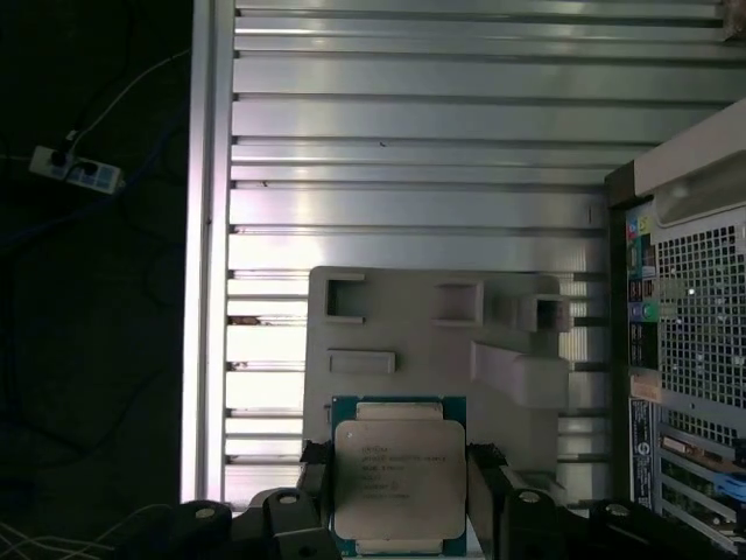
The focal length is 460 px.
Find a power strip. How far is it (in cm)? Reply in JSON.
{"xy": [105, 181], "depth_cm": 120.5}
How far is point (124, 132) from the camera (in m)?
1.23
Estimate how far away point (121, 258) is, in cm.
120.3
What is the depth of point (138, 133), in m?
1.23
